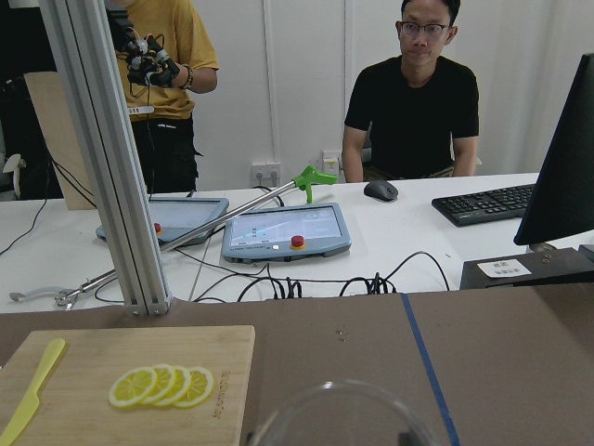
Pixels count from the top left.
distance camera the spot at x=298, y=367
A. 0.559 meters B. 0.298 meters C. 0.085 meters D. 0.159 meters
A
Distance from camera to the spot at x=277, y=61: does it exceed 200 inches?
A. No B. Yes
A
